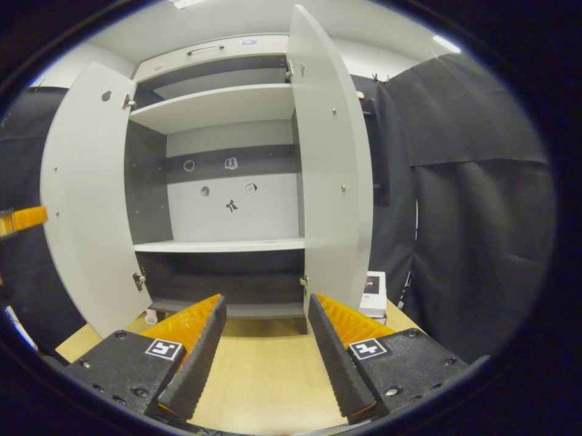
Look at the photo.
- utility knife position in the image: Not found.
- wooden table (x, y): (263, 369)
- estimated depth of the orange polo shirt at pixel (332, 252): No orange polo shirt in this image.
